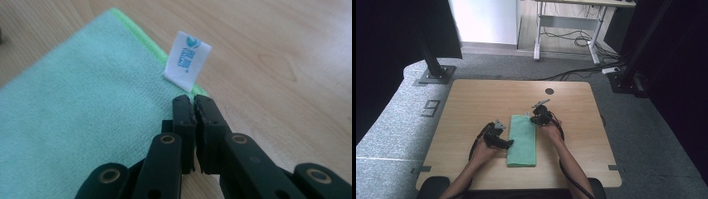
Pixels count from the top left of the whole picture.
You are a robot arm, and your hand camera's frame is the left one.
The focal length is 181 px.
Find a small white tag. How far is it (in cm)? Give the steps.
Location: (187, 60)
Opposite edges: (170, 54), (200, 69)
Span in the image = sqrt((200 - 170)**2 + (69 - 54)**2) = 34 px
Actual span ~ 1.9 cm
Depth = focal length * actual span / span in the image = 181 * 1.9 / 34 = 10.1 cm
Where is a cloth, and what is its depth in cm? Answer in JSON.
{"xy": [74, 108], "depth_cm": 10.4}
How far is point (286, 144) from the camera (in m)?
0.112
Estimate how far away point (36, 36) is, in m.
0.150
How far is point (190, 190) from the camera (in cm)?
10.4
